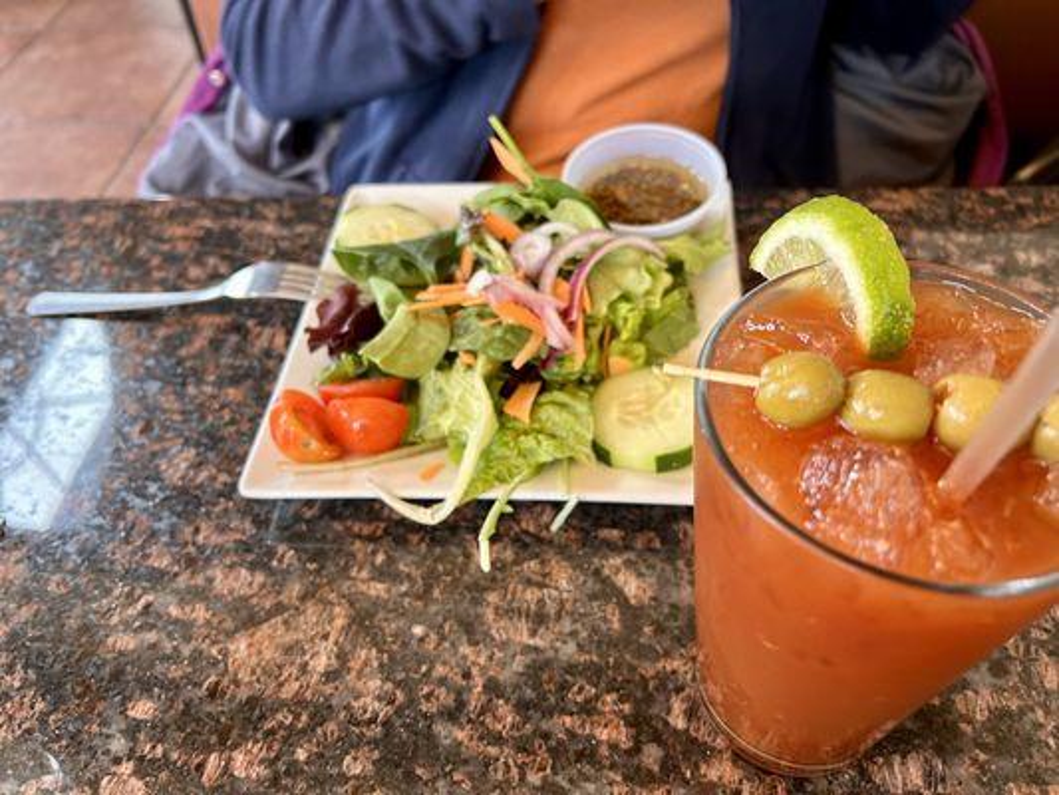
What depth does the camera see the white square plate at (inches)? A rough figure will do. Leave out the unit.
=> 20
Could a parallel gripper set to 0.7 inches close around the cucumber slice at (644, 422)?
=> No
